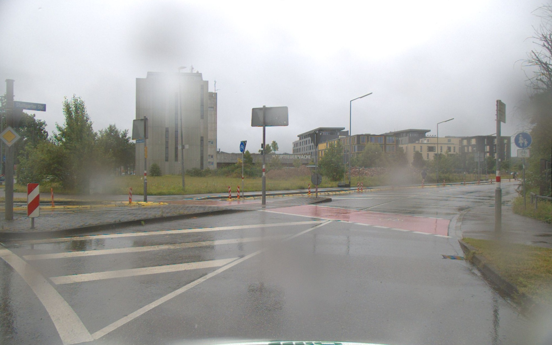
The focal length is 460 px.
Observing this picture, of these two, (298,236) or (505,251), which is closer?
(505,251)

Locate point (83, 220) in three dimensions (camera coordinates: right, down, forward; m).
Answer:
(-4.76, 1.17, 11.19)

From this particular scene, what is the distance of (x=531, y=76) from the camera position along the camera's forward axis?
22.5 ft

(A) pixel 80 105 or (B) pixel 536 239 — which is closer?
(B) pixel 536 239

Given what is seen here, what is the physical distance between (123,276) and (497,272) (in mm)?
5672

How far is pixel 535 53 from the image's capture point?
684cm

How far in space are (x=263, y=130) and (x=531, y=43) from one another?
14516 millimetres

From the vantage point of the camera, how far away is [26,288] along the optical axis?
10529 mm

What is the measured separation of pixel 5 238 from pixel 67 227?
4.19 ft

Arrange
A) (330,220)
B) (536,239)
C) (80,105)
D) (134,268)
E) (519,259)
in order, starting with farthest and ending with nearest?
(80,105)
(330,220)
(536,239)
(519,259)
(134,268)

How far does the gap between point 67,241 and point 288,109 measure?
11670 mm

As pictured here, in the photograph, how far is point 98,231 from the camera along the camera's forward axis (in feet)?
37.6

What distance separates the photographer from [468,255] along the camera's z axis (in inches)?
354

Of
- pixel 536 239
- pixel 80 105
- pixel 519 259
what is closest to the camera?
pixel 519 259

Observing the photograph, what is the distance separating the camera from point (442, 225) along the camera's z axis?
14479 mm

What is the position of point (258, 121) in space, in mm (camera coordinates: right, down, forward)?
(-990, -2082, 21014)

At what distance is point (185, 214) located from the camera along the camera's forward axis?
48.9ft

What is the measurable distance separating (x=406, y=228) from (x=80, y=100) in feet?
86.0

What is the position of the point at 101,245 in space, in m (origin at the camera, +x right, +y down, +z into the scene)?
(-4.28, 1.72, 11.13)

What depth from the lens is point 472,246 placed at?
967 centimetres

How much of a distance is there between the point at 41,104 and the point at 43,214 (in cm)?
374

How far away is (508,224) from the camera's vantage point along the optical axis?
567 inches

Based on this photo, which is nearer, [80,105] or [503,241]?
[503,241]
